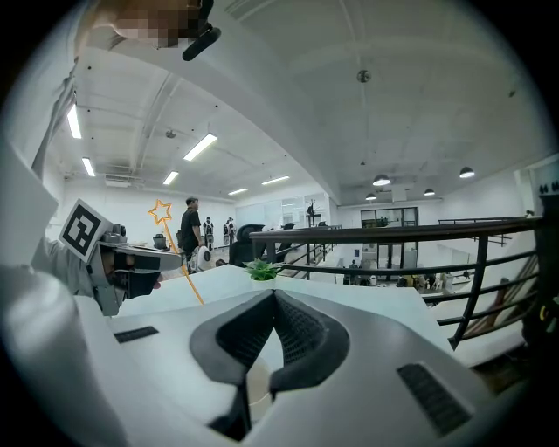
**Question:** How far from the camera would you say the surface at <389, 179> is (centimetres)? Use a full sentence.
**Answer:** The surface at <389, 179> is at a depth of 277.7 centimetres.

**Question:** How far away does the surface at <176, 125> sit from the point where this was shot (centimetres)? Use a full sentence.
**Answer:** The z-distance from the camera to the surface at <176, 125> is 213.0 centimetres.

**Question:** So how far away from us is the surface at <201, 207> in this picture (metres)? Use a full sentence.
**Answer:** In this image, the depth of the surface at <201, 207> is roughly 5.262 metres.

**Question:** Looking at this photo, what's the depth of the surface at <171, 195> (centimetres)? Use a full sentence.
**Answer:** The distance between the lens and the surface at <171, 195> is 440.4 centimetres.

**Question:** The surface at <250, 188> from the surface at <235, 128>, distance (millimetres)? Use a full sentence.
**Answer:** The actual distance between the surface at <250, 188> and the surface at <235, 128> is close to 3251 millimetres.

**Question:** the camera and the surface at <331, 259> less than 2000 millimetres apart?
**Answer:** no

